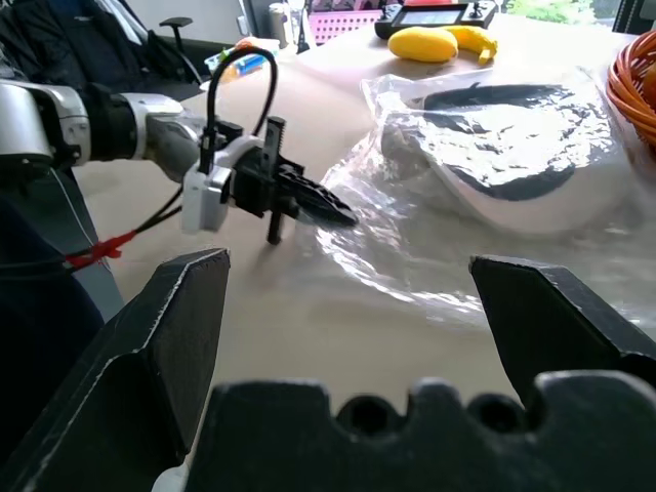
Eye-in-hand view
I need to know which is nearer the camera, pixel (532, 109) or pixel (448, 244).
pixel (448, 244)

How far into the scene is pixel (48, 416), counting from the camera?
5.2 cm

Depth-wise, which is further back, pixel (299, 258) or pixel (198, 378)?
pixel (299, 258)

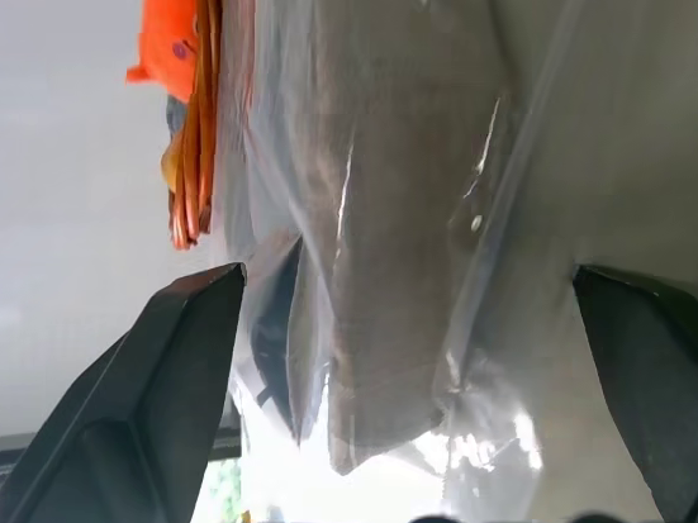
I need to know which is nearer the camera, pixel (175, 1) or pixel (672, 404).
pixel (672, 404)

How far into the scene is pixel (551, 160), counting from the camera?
9.1 cm

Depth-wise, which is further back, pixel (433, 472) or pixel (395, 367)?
pixel (433, 472)

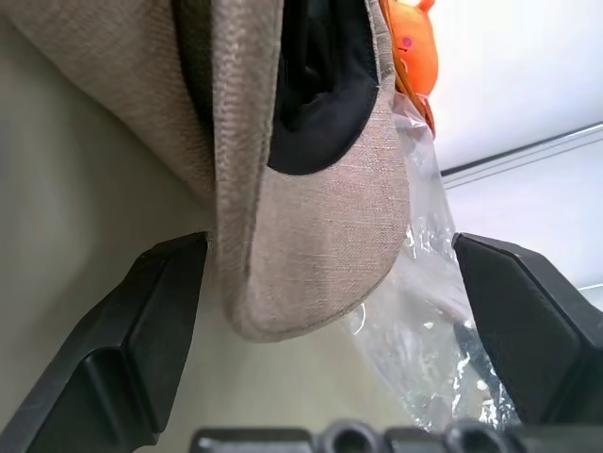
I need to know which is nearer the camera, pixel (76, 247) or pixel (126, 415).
pixel (126, 415)

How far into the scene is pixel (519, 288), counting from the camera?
7.7 cm

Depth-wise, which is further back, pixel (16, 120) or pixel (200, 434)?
pixel (16, 120)

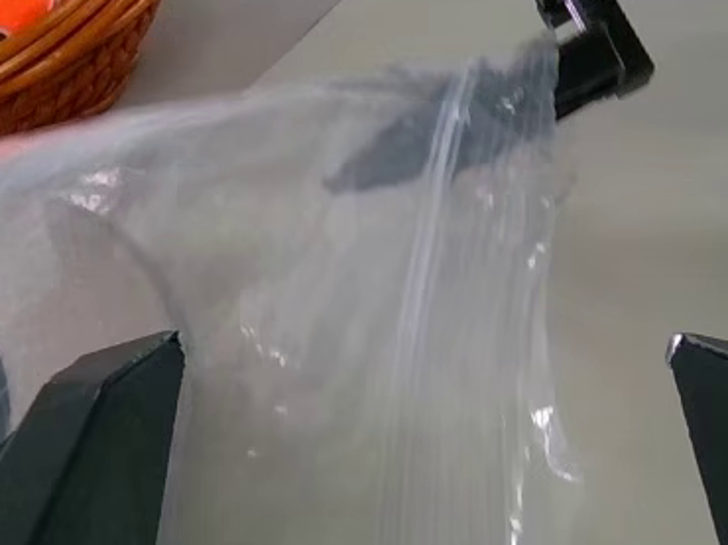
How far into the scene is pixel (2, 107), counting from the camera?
28.7 cm

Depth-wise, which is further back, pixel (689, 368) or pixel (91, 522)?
pixel (689, 368)

